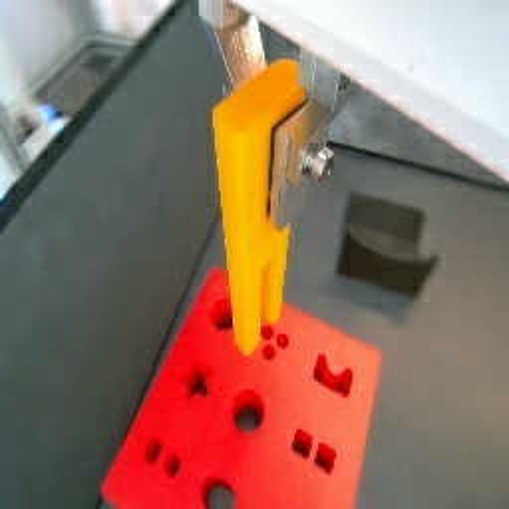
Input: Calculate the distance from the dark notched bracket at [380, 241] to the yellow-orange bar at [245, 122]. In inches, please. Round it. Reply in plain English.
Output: distance from the dark notched bracket at [380, 241] to the yellow-orange bar at [245, 122] is roughly 17in
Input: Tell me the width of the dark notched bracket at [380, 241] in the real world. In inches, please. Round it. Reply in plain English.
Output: The width across the dark notched bracket at [380, 241] works out to 5in.
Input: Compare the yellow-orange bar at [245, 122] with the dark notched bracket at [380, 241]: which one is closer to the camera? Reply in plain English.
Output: Looking at the yellow-orange bar at [245, 122] and the dark notched bracket at [380, 241], the camera sits closer to the yellow-orange bar.
